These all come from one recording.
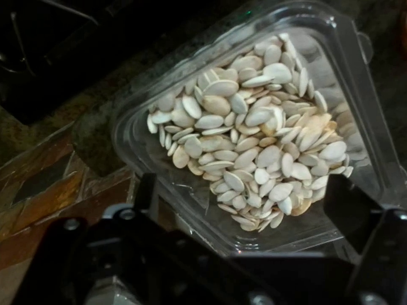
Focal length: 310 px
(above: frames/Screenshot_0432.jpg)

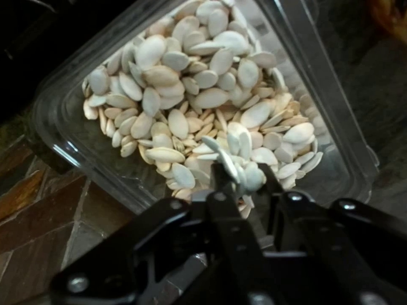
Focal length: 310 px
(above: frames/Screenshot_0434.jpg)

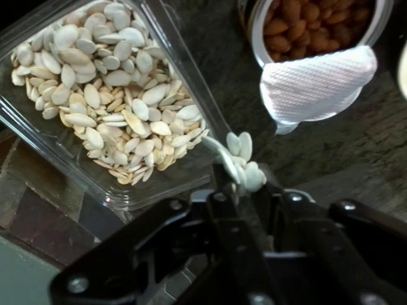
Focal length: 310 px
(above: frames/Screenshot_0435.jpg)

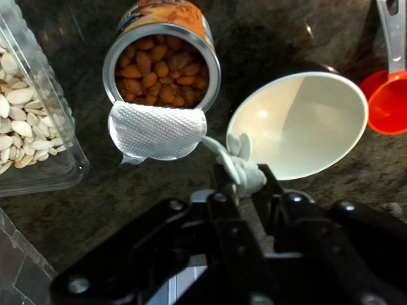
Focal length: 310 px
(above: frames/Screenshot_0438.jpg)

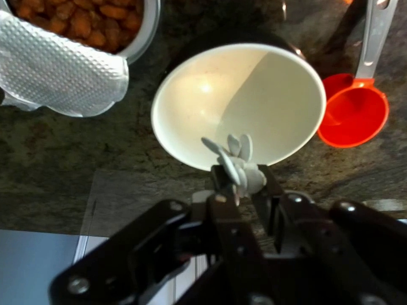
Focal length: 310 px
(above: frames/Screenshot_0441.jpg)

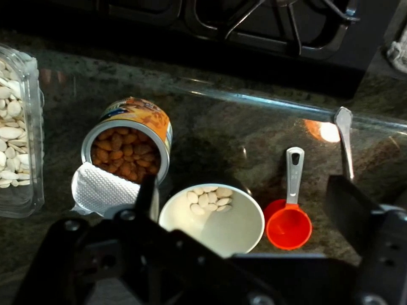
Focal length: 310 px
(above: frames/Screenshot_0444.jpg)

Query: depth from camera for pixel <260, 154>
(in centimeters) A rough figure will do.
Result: 37 cm, roughly.
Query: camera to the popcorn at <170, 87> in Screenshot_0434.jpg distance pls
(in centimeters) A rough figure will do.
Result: About 17 cm.
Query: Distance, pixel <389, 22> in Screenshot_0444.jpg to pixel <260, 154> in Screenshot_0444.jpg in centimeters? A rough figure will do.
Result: Just about 28 cm.
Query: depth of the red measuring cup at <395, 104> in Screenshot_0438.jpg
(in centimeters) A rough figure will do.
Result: The camera is 31 cm from the red measuring cup at <395, 104> in Screenshot_0438.jpg.
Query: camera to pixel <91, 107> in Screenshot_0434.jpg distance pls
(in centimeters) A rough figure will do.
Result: Pixel <91, 107> in Screenshot_0434.jpg sits about 17 cm away.
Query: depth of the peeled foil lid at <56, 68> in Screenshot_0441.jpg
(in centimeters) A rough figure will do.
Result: The camera is 17 cm from the peeled foil lid at <56, 68> in Screenshot_0441.jpg.
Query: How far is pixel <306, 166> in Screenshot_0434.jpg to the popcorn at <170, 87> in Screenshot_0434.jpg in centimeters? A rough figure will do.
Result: About 11 cm apart.
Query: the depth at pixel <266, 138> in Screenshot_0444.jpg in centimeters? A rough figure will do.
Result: Close to 36 cm.
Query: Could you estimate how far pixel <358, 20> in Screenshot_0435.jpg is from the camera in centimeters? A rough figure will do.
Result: It's about 21 cm away.
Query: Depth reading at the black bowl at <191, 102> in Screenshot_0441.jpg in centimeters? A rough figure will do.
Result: About 25 cm from the camera.
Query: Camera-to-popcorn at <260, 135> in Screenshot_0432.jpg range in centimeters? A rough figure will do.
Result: Close to 21 cm.
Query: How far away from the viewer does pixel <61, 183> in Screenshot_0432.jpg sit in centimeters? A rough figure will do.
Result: Roughly 34 cm.
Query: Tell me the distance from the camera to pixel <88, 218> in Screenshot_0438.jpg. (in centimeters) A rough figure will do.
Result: Around 44 cm.
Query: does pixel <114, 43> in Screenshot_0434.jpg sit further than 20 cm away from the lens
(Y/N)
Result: N
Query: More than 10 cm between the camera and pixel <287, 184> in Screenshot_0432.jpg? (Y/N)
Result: Y
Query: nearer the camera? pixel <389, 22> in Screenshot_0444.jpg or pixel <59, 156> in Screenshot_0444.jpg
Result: Pixel <59, 156> in Screenshot_0444.jpg.
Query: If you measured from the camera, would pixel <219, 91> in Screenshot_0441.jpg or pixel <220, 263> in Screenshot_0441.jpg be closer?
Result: Pixel <220, 263> in Screenshot_0441.jpg is in front.
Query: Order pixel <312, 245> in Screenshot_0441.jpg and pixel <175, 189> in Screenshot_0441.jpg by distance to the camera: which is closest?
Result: Pixel <312, 245> in Screenshot_0441.jpg.
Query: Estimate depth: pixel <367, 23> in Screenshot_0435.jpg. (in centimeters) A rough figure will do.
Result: Roughly 21 cm.
